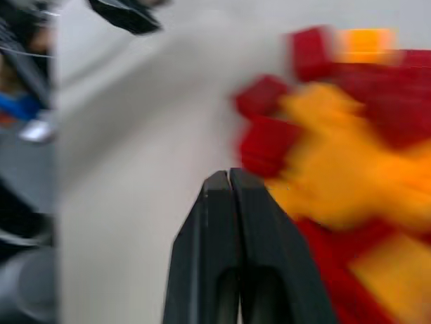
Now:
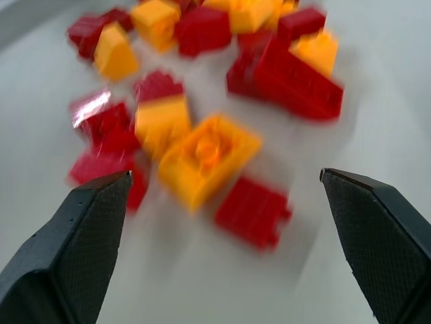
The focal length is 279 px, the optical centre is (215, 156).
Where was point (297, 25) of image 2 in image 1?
out of view
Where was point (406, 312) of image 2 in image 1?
on the gripper
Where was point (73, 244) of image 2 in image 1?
on the gripper
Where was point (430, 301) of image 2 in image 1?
on the gripper
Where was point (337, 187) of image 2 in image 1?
on the gripper
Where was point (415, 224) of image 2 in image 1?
on the gripper
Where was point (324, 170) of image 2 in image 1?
on the gripper
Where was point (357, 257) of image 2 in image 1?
on the gripper
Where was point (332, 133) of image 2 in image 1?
out of view
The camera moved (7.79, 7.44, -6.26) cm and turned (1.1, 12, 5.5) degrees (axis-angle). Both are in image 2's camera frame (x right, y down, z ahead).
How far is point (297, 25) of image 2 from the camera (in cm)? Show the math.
In image 1: out of view, so can't triangulate
Estimated depth ≈ 19.5 cm
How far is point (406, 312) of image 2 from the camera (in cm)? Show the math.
In image 1: it moves with the camera, so can't triangulate
Estimated depth ≈ 6.2 cm
